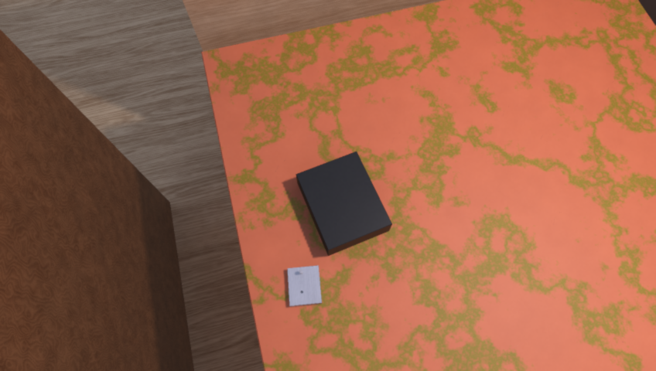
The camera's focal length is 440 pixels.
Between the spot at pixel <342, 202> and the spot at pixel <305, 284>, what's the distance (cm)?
15.3
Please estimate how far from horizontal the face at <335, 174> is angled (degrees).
0
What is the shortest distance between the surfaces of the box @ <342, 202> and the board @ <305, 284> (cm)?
2.5
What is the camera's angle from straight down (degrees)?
22
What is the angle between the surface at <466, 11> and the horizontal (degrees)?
0
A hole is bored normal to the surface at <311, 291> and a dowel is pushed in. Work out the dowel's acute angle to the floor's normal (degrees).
0
